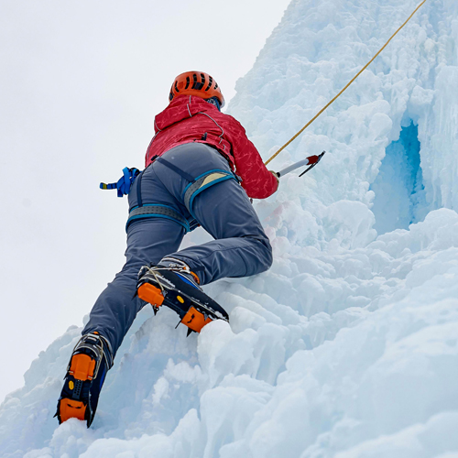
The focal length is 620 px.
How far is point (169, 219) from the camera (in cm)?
233.2
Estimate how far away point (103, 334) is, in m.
1.906
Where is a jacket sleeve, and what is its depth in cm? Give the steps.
Location: (250, 164)
Opposite edges: (226, 114), (266, 197)
Apparent span = √((266 − 226)² + (197 − 114)²) = 92 px
Physical span ≈ 38.0 cm
Depth = focal length × physical span ÷ apparent span = 620 × 38.0 ÷ 92 = 256.1 cm
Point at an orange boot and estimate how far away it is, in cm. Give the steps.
Location: (84, 378)
Opposite edges: (71, 418), (98, 333)
Apparent span = √((98 − 71)² + (418 − 333)²) = 89 px
Physical span ≈ 25.7 cm
Depth = focal length × physical span ÷ apparent span = 620 × 25.7 ÷ 89 = 179.0 cm
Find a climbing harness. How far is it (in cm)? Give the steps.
Location: (187, 196)
Opposite edges: (127, 219), (232, 172)
Apparent span = √((232 − 127)² + (219 − 172)²) = 115 px
Physical span ≈ 42.6 cm
Depth = focal length × physical span ÷ apparent span = 620 × 42.6 ÷ 115 = 229.7 cm
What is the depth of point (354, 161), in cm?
336.3
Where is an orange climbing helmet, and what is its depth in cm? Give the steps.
Location: (196, 86)
Opposite edges: (173, 82), (220, 90)
Apparent span = √((220 − 173)² + (90 − 82)²) = 48 px
Physical span ≈ 21.3 cm
Depth = focal length × physical span ÷ apparent span = 620 × 21.3 ÷ 48 = 275.1 cm
